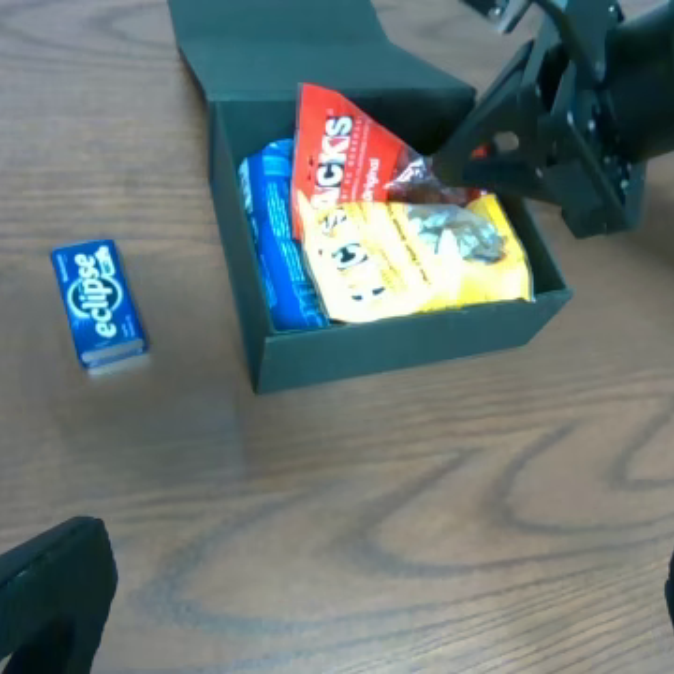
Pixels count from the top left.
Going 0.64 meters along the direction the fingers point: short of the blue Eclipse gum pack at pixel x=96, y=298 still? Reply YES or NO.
NO
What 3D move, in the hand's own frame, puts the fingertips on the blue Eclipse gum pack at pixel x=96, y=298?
Left by 0.178 meters; down by 0.070 meters; forward by 0.274 meters
